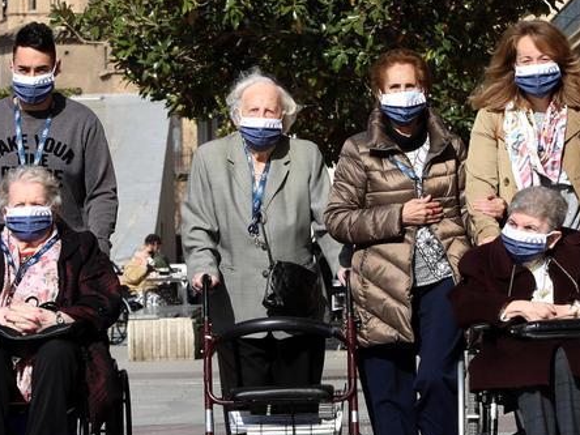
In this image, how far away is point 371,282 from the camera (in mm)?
8987

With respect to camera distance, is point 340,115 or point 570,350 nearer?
point 570,350

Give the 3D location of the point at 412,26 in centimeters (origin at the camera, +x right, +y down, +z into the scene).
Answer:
(134, -210, 2575)

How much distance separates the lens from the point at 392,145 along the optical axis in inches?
359

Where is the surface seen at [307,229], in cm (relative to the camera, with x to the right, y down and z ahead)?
(7, 5, 934)

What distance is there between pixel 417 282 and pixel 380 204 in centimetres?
34

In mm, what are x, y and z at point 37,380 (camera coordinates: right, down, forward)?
(-913, 590, 8450)

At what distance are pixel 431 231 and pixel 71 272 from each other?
4.66ft

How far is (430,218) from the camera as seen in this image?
8893 mm

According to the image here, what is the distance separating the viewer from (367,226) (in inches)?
352

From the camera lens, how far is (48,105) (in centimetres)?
945

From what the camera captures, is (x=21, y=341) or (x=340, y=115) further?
(x=340, y=115)

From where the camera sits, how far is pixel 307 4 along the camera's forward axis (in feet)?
82.3

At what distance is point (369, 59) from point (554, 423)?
16376 mm

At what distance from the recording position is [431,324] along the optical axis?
8990mm

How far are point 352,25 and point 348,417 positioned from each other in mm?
15748

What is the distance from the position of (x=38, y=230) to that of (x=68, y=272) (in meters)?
0.19

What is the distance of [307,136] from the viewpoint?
28.0 m

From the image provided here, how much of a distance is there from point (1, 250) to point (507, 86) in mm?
2056

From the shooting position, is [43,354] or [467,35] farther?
[467,35]

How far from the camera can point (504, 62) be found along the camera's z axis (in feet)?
30.0
